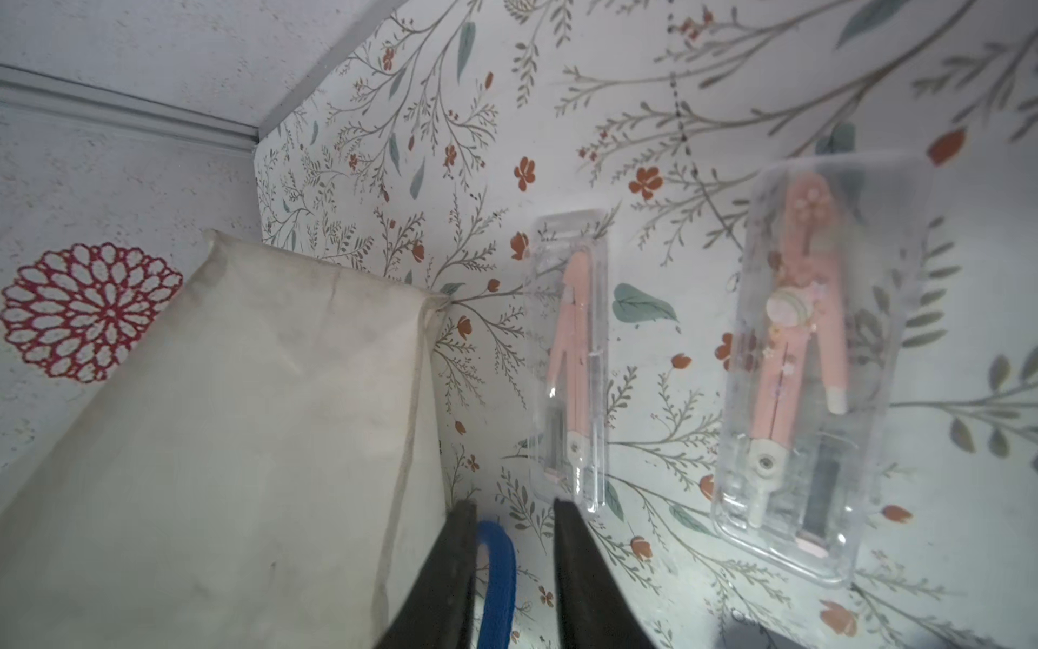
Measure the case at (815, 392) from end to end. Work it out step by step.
True size ≈ 15.1 cm
Opposite edges: (793, 571), (846, 154)
Size in the image = √((846 - 793)² + (571 - 154)²) = 420 px
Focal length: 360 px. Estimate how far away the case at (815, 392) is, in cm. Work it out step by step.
Depth = focal length × true size / size in the image = 360 × 15.1 / 420 = 12.9 cm
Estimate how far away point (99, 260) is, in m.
0.463
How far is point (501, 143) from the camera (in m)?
0.226
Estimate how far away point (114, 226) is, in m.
0.472
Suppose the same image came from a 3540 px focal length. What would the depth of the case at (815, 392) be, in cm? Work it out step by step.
Depth = focal length × true size / size in the image = 3540 × 15.1 / 420 = 127.3 cm
